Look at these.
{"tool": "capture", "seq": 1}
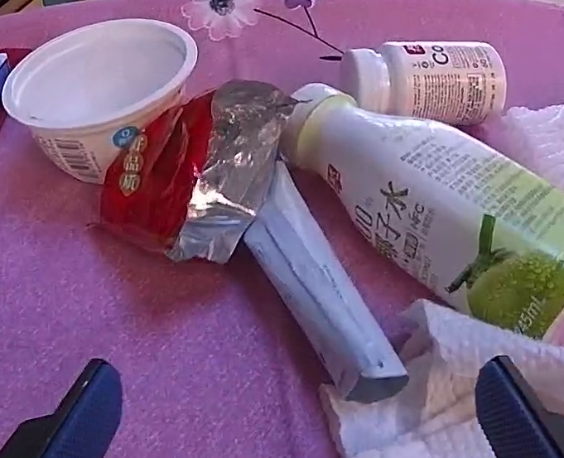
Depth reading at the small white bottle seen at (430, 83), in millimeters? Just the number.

240

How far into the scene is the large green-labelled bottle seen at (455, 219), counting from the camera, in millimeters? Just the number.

166

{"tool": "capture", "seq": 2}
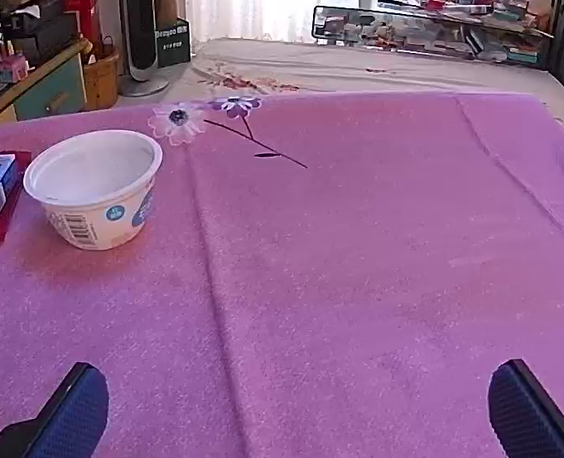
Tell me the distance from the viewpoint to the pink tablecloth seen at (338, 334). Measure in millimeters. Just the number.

279

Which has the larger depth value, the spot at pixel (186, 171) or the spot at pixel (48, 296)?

spot at pixel (186, 171)

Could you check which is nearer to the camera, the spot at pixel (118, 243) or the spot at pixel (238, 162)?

spot at pixel (118, 243)

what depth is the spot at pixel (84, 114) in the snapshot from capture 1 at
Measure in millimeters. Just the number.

242

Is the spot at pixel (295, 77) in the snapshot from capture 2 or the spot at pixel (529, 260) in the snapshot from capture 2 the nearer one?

spot at pixel (529, 260) in the snapshot from capture 2

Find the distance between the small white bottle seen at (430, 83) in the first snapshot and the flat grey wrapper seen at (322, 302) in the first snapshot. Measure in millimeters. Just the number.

135

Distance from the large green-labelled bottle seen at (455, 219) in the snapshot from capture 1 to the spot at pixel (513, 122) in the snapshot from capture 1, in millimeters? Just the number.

106

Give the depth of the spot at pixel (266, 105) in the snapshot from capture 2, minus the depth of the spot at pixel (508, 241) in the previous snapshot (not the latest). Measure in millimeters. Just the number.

306

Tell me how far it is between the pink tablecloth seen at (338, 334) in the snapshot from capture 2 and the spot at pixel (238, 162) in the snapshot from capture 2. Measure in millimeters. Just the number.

192

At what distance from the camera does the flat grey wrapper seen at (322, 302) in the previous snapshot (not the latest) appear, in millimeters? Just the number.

169

